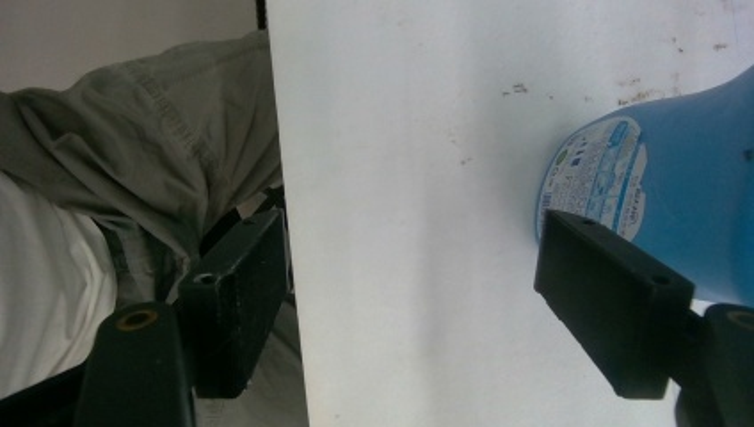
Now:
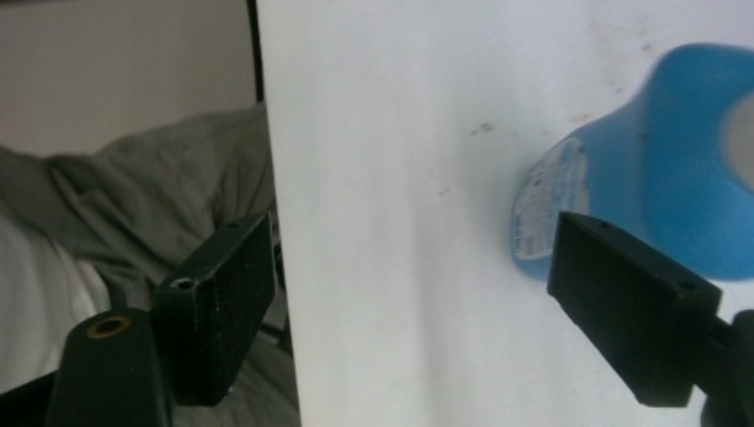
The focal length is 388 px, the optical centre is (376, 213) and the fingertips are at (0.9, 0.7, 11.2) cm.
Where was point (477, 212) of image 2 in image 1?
[501, 186]
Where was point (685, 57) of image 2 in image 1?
out of view
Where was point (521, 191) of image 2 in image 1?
[554, 166]
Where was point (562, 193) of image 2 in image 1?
[609, 185]
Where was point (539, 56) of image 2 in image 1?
[592, 1]
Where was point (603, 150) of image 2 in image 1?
[672, 148]
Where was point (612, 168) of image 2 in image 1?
[683, 175]
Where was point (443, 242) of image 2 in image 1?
[462, 217]
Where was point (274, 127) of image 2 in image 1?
[279, 75]
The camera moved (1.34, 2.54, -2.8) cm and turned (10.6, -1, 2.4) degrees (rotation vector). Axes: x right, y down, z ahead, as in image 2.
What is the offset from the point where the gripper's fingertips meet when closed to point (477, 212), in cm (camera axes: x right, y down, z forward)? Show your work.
Match in image 1: (501, 186)
Lens distortion: small
With the camera's turn undone = (501, 186) rotated by (-10.6, 1, -2.4) degrees = (509, 253)
Parallax in y = 253 - 212 = 41 px
Pixels from centre = 253 - 213 = 40 px
Depth = (focal length × move down - pixels from centre × move ahead) / parallax = (388 × 2.54 - 40 × (-2.8)) / 41 = (985.52 - (-112)) / 41 = 1097.52 / 41 = 26.8 cm
Right of the camera = (x - centre x) × depth / focal length = (477 - 376) × 26.8 / 388 = 7.0 cm
Down from the camera = (y - centre y) × depth / focal length = (212 - 213) × 26.8 / 388 = -0.1 cm
Offset = (right, down, depth) - fingertips = (7.0, -0.1, 26.8) - (0.9, 0.7, 11.2) = (6.1, -0.8, 15.6) cm
Would the fingertips close on that exact spot? no
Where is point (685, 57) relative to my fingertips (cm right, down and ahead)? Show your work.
Match in image 1: out of view, so can't triangulate
Depth by eye ≈ 13.0 cm
Right of the camera ≈ 10.5 cm
Down from the camera ≈ -5.3 cm
Offset = (right, down, depth) - fingertips = (10.5, -5.3, 13.0) - (0.9, 0.7, 11.2) = (9.6, -6.0, 1.8) cm
Would the fingertips close on that exact spot? no
